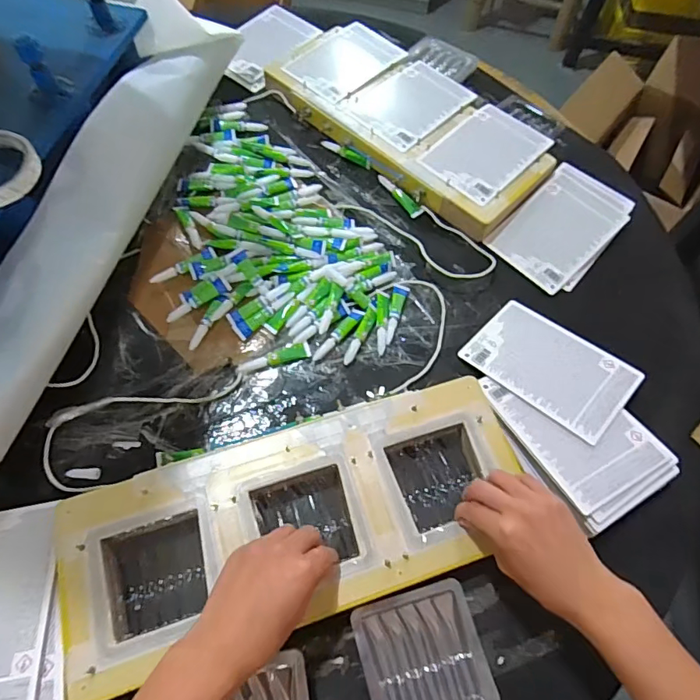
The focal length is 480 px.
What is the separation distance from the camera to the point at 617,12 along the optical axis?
6.703ft

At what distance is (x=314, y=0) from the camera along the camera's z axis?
195.8cm

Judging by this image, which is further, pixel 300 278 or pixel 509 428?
pixel 300 278

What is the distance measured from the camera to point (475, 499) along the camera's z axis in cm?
42.0

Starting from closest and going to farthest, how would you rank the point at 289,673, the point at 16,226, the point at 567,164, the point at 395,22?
the point at 289,673, the point at 16,226, the point at 567,164, the point at 395,22

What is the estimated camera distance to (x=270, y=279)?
57.7 centimetres

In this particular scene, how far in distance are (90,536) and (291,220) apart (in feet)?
1.345

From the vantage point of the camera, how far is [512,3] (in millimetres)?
2237

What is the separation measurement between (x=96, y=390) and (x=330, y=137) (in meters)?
0.472

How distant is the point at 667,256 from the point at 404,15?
82.43 inches

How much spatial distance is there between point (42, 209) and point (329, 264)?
31.5 cm

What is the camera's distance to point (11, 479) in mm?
470

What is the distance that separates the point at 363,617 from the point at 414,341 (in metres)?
0.294

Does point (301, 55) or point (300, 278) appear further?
point (301, 55)

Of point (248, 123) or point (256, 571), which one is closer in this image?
point (256, 571)

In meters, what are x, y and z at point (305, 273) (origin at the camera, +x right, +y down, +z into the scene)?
(-0.054, -0.093, 0.584)

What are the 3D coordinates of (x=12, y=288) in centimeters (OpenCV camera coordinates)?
(-33.6, -6.2, 48.1)

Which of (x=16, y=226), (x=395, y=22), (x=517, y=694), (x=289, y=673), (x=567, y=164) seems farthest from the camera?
(x=395, y=22)

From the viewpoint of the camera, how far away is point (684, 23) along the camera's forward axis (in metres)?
1.766

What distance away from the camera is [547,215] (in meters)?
0.650

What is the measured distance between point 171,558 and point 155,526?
0.032 meters

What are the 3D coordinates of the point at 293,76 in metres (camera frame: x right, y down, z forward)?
(-0.084, -0.409, 0.724)

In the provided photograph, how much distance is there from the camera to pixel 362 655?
1.374ft
